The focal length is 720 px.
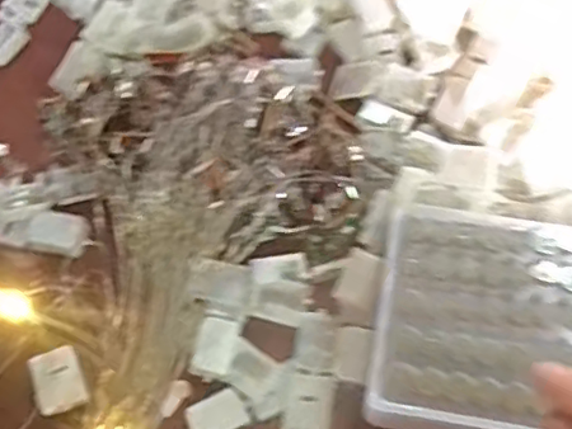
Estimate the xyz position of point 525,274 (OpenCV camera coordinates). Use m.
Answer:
(0.104, 0.026, 0.313)

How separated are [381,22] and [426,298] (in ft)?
0.513

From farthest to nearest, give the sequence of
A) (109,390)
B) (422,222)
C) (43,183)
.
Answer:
1. (43,183)
2. (422,222)
3. (109,390)

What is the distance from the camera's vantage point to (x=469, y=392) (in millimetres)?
290

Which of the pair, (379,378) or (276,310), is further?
(276,310)

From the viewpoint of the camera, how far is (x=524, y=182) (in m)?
0.346

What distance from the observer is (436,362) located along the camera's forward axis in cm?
29.9

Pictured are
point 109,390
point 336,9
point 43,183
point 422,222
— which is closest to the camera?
point 109,390

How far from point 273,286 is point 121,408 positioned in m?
0.090

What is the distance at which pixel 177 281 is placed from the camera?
11.89 inches

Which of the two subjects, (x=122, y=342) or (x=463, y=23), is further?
(x=463, y=23)

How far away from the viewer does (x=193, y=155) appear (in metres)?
0.322

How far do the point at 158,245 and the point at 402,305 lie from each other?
0.355 ft

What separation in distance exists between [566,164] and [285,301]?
149mm

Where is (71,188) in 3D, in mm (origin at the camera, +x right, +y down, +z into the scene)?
(-108, -13, 360)

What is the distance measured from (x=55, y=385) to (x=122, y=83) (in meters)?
0.142

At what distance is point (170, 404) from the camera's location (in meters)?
0.326

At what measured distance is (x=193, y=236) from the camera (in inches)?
12.15

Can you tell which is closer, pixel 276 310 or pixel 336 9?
pixel 276 310

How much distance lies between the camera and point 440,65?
37.0 cm

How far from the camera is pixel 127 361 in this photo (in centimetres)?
29.2

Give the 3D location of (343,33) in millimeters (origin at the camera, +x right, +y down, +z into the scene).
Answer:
(32, -99, 395)
